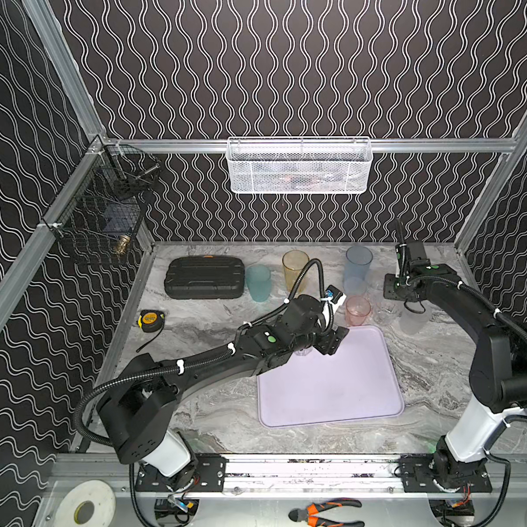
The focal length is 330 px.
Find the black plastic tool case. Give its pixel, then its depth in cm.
(188, 277), 104.0 cm
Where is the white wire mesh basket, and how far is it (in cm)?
(312, 171), 62.2 cm
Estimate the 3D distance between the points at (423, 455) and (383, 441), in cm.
9.5
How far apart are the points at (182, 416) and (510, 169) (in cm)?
117.4
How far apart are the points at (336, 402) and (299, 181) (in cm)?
60.3
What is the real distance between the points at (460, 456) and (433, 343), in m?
0.386
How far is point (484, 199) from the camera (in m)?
1.074
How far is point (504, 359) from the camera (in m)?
0.491
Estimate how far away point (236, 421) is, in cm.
83.8
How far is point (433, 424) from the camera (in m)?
0.835
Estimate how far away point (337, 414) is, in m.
0.839
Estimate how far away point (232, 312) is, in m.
1.047
